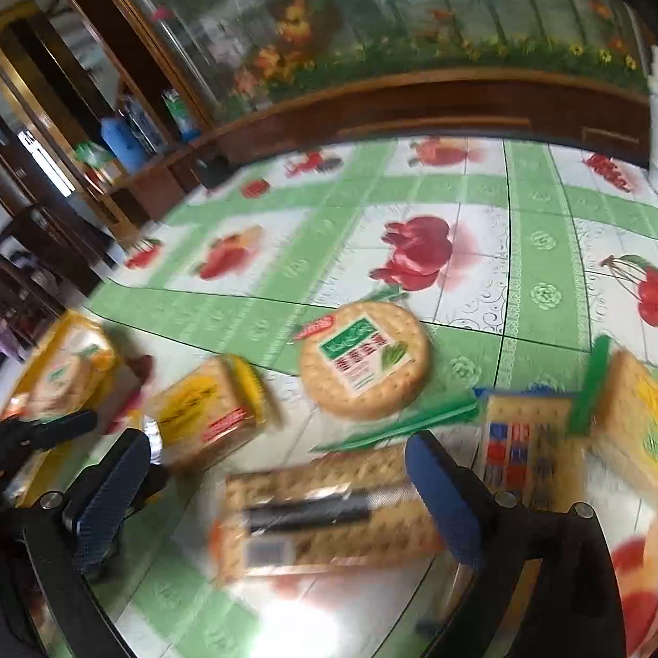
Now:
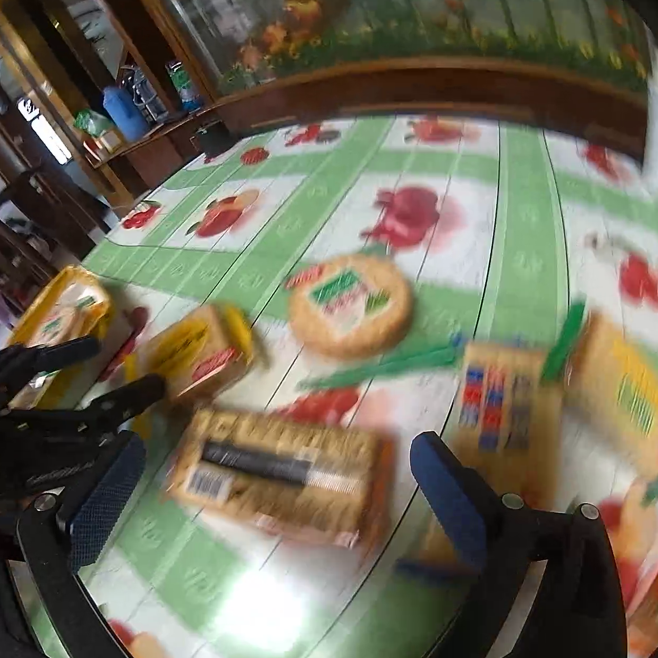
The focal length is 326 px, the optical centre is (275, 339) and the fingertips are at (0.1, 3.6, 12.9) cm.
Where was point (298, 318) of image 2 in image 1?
[310, 374]
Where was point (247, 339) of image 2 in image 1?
[258, 397]
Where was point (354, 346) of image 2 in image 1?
[370, 405]
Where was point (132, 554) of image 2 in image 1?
[148, 612]
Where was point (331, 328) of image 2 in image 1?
[346, 386]
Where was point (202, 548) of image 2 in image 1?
[221, 608]
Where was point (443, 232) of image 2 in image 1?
[456, 267]
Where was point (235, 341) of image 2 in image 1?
[246, 400]
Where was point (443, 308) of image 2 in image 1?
[462, 355]
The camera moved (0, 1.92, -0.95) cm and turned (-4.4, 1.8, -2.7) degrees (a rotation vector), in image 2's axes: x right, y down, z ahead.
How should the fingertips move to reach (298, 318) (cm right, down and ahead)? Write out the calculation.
In image 1: (310, 374)
Lens distortion: small
Without the rotation = (310, 374) rotated by (4.4, -1.8, 2.7) degrees = (298, 350)
Disparity in y = 350 - 318 = 32 px
Pixels from centre = 350 - 339 = 11 px
Depth = (focal length * move down - pixels from centre * move ahead) / disparity = (326 * 1.92 - 11 * (-0.95)) / 32 = (625.92 - (-10.45)) / 32 = 636.37 / 32 = 19.9 cm
Right of the camera = (x - centre x) * depth / focal length = (298 - 275) * 19.9 / 326 = 1.4 cm
Down from the camera = (y - centre y) * depth / focal length = (318 - 339) * 19.9 / 326 = -1.3 cm
From the fingertips = (right, down, depth) - fingertips = (1.4, -1.3, 19.9) - (0.1, 3.6, 12.9) = (1.3, -4.9, 7.0) cm
Would closing now pinch that exact spot? no
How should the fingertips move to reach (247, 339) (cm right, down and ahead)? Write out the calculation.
In image 1: (258, 397)
Lens distortion: small
Without the rotation = (258, 397) rotated by (4.4, -1.8, 2.7) degrees = (246, 370)
Disparity in y = 370 - 339 = 31 px
Pixels from centre = 370 - 339 = 31 px
Depth = (focal length * move down - pixels from centre * move ahead) / disparity = (326 * 1.92 - 31 * (-0.95)) / 31 = (625.92 - (-29.45)) / 31 = 655.37 / 31 = 21.1 cm
Right of the camera = (x - centre x) * depth / focal length = (247 - 275) * 21.1 / 326 = -1.8 cm
Down from the camera = (y - centre y) * depth / focal length = (339 - 339) * 21.1 / 326 = 0.0 cm
From the fingertips = (right, down, depth) - fingertips = (-1.8, 0.0, 21.1) - (0.1, 3.6, 12.9) = (-1.9, -3.6, 8.2) cm
Would closing now pinch that exact spot? no
